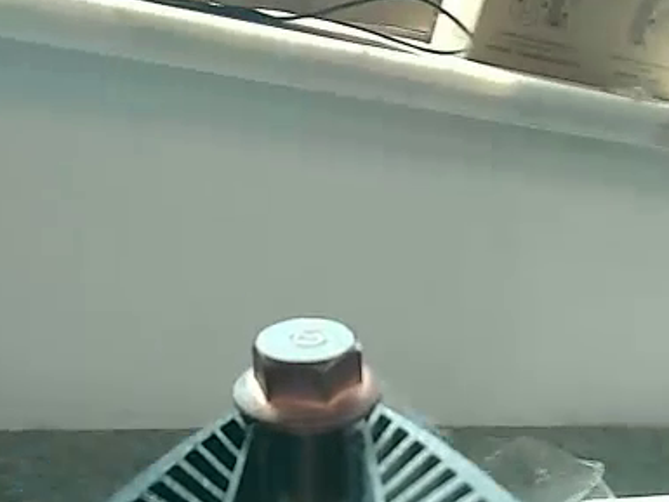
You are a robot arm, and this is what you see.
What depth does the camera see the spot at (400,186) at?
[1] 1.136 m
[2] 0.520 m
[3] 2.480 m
2
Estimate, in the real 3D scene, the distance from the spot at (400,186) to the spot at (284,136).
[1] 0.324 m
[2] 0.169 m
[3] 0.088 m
3
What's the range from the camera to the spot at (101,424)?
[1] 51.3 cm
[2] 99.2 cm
1
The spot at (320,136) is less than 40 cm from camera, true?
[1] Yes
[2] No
2
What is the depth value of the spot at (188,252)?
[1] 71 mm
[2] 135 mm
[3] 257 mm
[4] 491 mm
4
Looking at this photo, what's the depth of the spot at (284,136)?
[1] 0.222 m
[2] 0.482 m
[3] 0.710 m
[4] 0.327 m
2
